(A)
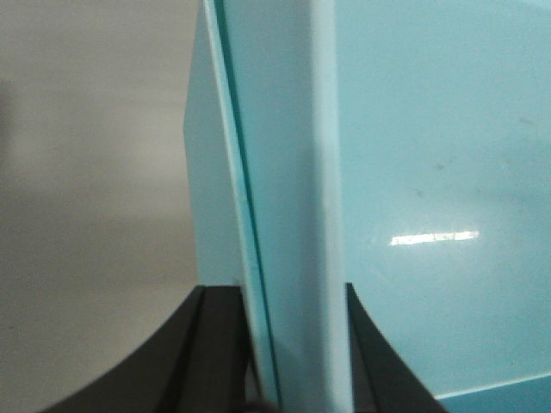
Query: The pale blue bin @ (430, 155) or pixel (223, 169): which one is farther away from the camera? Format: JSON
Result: {"result": "pale blue bin @ (430, 155)"}
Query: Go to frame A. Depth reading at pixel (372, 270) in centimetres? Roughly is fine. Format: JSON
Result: {"result_cm": 19}
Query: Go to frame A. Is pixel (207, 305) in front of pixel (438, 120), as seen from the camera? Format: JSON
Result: {"result": true}
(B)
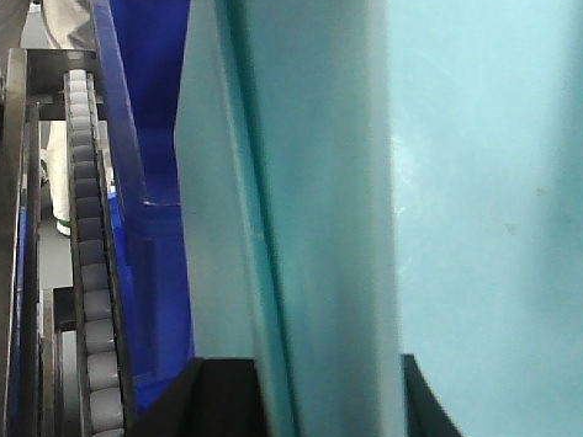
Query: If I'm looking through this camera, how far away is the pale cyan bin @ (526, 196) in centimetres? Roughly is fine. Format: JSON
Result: {"result_cm": 19}
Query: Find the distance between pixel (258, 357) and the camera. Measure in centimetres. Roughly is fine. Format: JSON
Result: {"result_cm": 11}
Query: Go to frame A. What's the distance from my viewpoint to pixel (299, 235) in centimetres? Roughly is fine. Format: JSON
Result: {"result_cm": 8}
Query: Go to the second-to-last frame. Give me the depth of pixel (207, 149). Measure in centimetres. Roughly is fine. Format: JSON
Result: {"result_cm": 16}
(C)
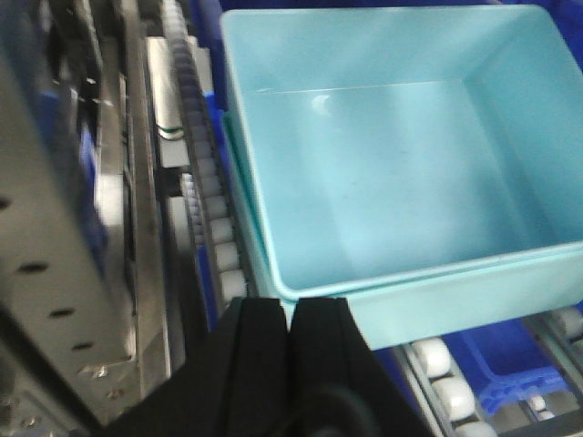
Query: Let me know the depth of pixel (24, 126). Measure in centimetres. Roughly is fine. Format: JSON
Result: {"result_cm": 16}
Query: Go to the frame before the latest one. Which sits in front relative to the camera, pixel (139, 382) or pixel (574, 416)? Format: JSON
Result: {"result": "pixel (574, 416)"}
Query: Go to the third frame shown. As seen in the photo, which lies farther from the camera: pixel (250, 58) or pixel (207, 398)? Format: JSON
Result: {"result": "pixel (250, 58)"}
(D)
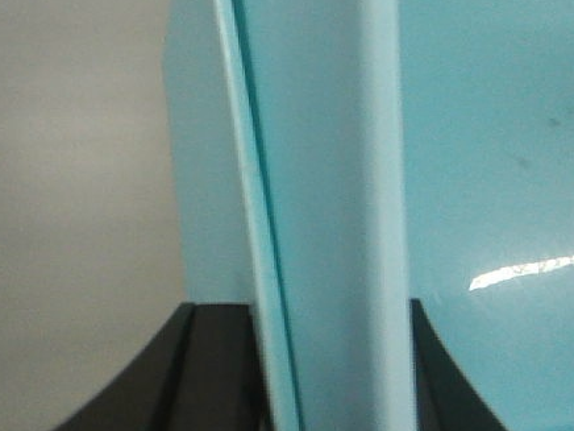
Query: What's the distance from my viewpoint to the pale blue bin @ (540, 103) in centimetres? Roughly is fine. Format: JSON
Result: {"result_cm": 20}
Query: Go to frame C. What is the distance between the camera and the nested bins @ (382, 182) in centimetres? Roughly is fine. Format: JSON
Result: {"result_cm": 43}
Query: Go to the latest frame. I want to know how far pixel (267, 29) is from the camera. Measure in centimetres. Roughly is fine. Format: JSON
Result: {"result_cm": 10}
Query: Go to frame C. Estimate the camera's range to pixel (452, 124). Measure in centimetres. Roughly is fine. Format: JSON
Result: {"result_cm": 46}
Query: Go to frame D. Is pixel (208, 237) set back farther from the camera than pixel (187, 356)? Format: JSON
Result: {"result": true}
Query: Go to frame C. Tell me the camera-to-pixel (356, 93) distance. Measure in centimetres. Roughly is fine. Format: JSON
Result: {"result_cm": 46}
